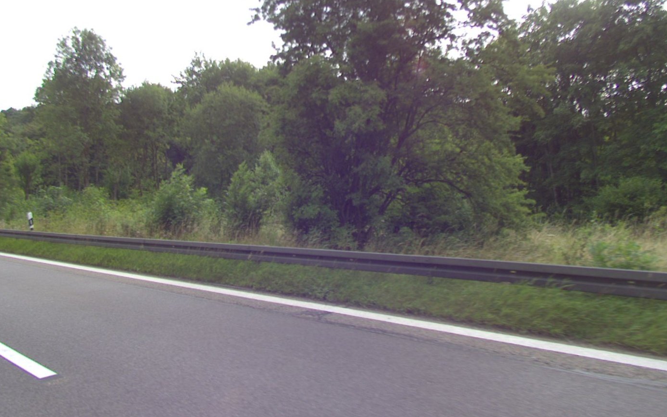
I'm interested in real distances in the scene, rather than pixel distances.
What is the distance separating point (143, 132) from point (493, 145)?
5572cm

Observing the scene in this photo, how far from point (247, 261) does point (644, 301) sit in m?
6.55

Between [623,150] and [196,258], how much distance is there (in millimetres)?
30906

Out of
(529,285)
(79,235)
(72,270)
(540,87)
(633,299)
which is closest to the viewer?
(633,299)

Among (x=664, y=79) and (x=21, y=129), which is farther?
(x=21, y=129)

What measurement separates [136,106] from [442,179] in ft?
184

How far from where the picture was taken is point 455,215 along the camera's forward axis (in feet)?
38.1

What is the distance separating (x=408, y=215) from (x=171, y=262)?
21.0 ft

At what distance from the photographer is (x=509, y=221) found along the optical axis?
12480 mm

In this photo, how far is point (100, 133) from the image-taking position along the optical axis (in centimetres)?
5943

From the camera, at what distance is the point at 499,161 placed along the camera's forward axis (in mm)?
11942

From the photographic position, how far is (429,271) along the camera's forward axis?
285 inches

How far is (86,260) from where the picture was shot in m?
13.1

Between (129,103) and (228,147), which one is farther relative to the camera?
(129,103)

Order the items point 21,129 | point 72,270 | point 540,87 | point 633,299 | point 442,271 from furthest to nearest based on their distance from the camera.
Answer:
point 21,129 → point 72,270 → point 540,87 → point 442,271 → point 633,299

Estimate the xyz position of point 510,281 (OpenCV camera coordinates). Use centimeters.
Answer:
(235, 94, 654)

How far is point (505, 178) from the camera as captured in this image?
11.8 metres

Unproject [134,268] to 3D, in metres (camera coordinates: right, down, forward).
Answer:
(-4.81, 1.40, 11.46)

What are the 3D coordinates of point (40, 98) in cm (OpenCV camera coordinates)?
(-3546, -1296, 5639)

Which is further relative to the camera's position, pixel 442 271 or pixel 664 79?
pixel 664 79

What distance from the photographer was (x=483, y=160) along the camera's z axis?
11.9 metres

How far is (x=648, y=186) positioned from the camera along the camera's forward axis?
28.5 metres

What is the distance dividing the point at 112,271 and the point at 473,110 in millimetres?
9261
